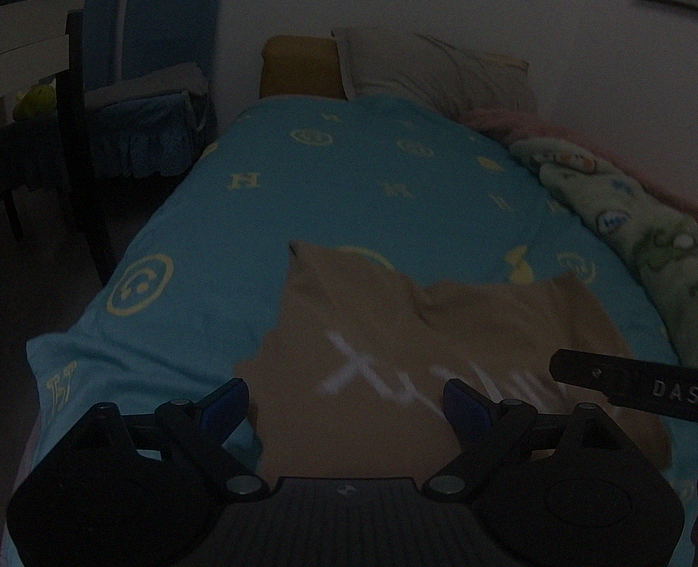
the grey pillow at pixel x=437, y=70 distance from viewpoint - 85.0 centimetres.
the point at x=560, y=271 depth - 41.2 centimetres.
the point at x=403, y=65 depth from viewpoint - 83.8 centimetres.
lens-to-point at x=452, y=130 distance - 81.4 centimetres.
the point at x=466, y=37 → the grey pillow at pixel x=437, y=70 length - 30.3 centimetres.
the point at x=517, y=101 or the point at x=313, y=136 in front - The point at x=313, y=136.
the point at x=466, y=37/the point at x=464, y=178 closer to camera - The point at x=464, y=178.
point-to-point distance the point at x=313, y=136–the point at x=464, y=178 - 27.4 centimetres.
